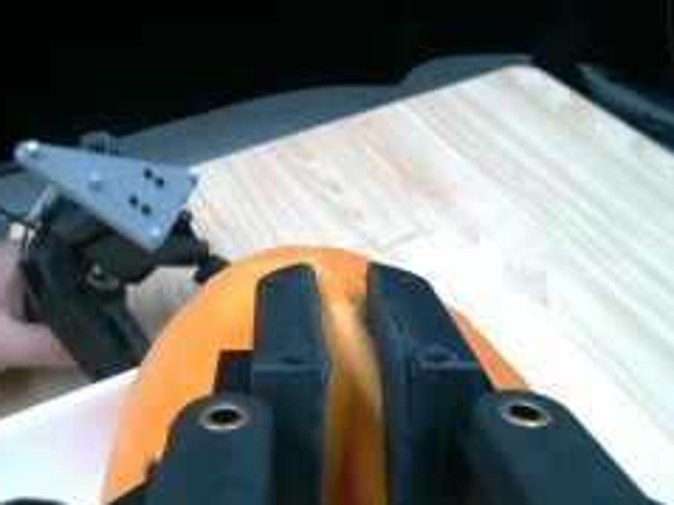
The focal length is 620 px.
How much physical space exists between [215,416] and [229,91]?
1603 mm

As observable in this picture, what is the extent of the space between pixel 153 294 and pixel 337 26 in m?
1.333

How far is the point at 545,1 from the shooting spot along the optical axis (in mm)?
1509

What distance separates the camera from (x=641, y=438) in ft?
1.070

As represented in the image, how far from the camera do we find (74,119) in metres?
1.481

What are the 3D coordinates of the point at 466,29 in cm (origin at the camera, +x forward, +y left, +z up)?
(174.8, -35.5, 61.7)

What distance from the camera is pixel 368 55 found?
167.6 cm

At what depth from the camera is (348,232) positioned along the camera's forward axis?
44.2 centimetres

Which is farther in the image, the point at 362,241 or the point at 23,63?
the point at 23,63

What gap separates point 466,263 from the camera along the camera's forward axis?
417 millimetres

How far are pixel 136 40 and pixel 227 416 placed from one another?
1.506 meters

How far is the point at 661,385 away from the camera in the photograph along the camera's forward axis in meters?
0.350

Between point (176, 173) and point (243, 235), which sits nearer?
point (176, 173)

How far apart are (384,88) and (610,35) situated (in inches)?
22.64

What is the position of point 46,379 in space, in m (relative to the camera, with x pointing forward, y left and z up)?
(0.352, 0.174, -0.076)

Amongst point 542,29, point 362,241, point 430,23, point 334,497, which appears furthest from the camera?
point 430,23

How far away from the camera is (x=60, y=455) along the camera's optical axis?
18.5 cm

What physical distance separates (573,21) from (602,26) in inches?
5.19

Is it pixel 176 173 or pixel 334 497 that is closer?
pixel 334 497

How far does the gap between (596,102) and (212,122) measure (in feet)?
3.282

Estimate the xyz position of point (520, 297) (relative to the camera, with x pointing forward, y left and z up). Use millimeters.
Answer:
(396, -115, -29)

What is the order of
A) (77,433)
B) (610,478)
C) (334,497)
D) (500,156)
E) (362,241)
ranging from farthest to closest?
(500,156)
(362,241)
(77,433)
(334,497)
(610,478)

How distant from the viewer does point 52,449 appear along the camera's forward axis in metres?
0.183
